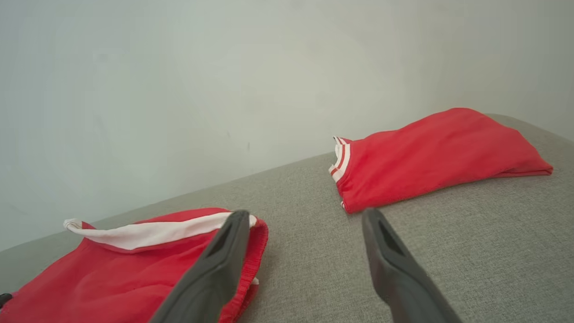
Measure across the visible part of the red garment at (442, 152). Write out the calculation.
Actual size ≈ 17.8 cm
Edge pixels: (332, 174), (523, 137)
Apparent size = √((523 − 332)² + (174 − 137)²) = 195 px
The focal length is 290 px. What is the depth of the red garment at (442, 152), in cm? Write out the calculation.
Distance from the camera = focal length × actual size ÷ apparent size = 290 × 17.8 ÷ 195 = 26.5 cm
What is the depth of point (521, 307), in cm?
16.1
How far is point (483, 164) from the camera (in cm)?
24.4
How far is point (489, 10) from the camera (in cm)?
43.3
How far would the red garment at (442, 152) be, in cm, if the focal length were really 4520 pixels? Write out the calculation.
Distance from the camera = focal length × actual size ÷ apparent size = 4520 × 17.8 ÷ 195 = 412.6 cm
